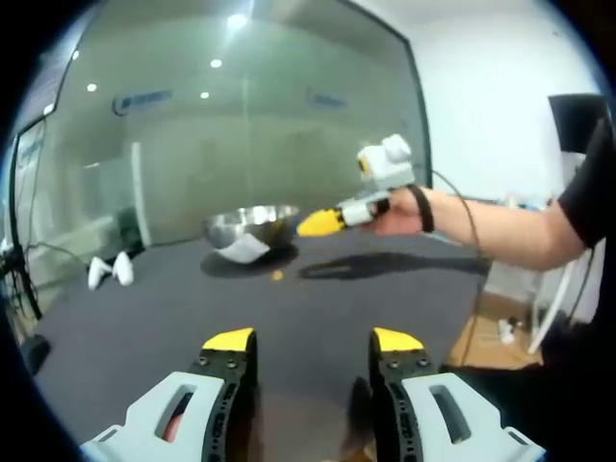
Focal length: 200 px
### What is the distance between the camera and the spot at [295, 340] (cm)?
18 centimetres

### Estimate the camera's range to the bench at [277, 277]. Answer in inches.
12 inches

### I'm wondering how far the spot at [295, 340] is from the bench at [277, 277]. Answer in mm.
144 millimetres

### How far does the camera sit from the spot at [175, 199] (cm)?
57 centimetres

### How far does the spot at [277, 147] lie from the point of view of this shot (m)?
0.73 metres

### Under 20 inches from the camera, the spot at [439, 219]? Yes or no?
yes

